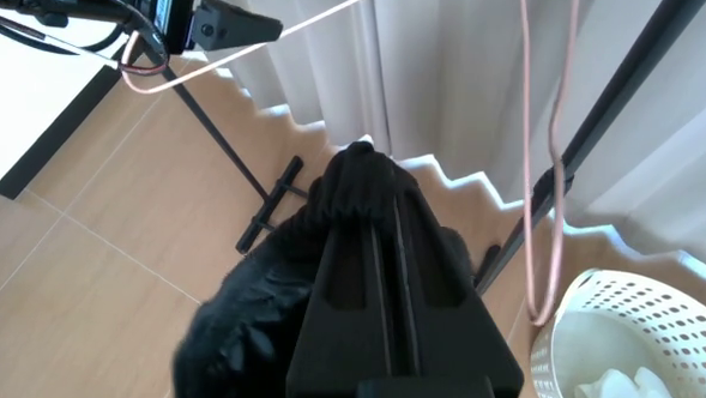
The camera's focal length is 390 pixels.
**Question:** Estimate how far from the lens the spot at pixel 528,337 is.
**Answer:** 112.1 centimeters.

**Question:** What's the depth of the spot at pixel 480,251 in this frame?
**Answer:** 124.7 centimeters.

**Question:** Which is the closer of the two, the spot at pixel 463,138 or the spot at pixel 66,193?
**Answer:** The spot at pixel 463,138.

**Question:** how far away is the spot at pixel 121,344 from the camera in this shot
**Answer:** 127.5 centimeters.

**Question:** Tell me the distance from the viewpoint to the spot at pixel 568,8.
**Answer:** 66.4 centimeters.

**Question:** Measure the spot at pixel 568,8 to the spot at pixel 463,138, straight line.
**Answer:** 49.2 centimeters.

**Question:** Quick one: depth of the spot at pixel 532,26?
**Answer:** 74.8 centimeters.

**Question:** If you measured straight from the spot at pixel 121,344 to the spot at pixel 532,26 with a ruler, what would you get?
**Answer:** 147.5 centimeters.

